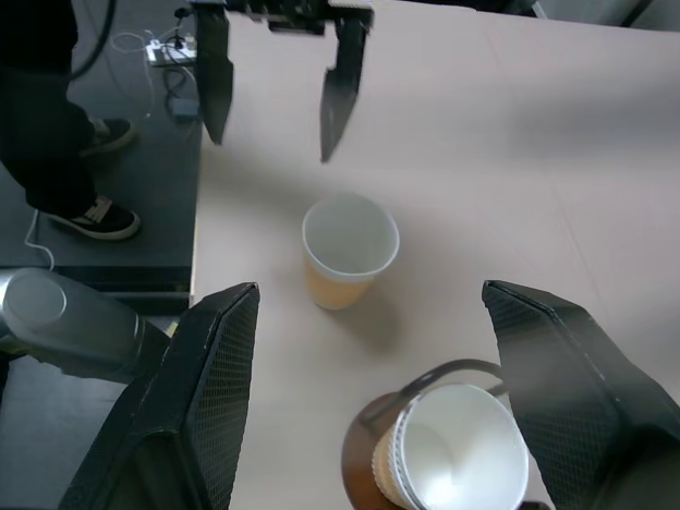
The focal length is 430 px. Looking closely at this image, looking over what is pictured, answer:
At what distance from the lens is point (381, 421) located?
325 mm

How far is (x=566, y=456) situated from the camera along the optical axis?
0.070m

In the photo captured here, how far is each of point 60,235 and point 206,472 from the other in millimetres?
1432

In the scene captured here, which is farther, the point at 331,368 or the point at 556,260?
the point at 556,260

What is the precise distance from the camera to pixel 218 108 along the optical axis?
26.2 centimetres

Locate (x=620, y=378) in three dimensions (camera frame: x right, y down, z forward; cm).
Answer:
(4.1, 1.8, 6.4)

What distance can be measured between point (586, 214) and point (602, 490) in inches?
18.92

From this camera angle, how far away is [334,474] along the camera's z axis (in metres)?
0.304

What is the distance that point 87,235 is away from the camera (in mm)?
1257

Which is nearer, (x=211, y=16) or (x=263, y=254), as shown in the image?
(x=211, y=16)

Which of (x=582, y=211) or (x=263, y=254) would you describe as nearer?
(x=263, y=254)

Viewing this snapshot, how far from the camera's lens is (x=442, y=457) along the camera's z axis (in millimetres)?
285

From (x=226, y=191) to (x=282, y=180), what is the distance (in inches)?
2.22

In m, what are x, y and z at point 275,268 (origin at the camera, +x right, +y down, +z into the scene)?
(-0.057, 0.012, 0.379)

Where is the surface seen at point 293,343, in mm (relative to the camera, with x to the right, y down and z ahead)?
(-38, 72, 349)

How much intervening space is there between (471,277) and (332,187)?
0.523ft

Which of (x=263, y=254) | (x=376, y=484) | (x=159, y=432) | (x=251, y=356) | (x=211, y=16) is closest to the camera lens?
(x=159, y=432)

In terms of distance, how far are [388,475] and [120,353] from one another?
0.370 metres

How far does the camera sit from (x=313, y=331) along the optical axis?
1.170 ft

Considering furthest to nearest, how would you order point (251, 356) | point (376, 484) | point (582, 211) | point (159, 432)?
point (582, 211) > point (376, 484) > point (251, 356) > point (159, 432)

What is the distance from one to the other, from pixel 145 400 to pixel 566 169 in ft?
1.791

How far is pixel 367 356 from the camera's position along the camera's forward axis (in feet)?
1.158

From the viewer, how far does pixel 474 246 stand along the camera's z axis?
1.401ft
